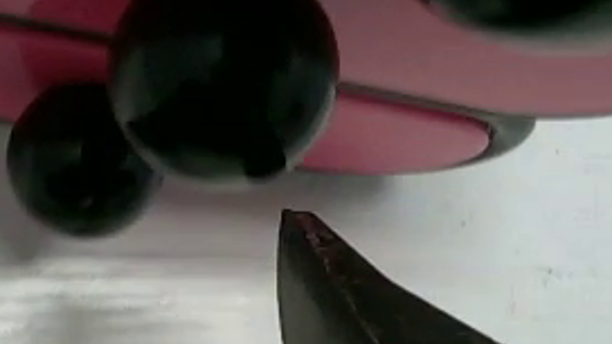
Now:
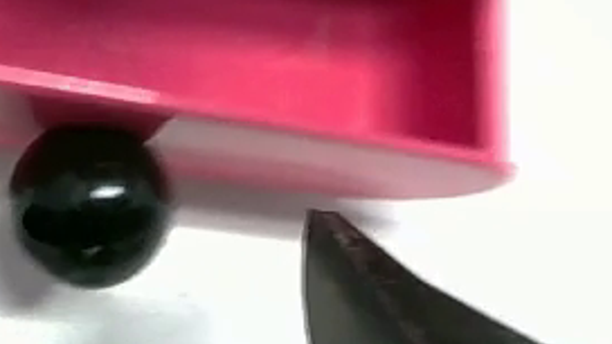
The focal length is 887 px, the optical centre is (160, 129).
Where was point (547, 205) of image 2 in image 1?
out of view
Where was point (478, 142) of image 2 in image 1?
out of view
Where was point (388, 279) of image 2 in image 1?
on the gripper
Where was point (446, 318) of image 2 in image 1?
on the gripper
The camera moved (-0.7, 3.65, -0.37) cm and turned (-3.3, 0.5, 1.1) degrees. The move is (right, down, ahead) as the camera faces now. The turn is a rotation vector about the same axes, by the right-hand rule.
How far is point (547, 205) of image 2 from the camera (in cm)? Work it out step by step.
In image 1: out of view, so can't triangulate
Depth by eye ≈ 25.0 cm
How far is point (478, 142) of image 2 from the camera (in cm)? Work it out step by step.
In image 1: out of view, so can't triangulate
Depth by eye ≈ 18.6 cm
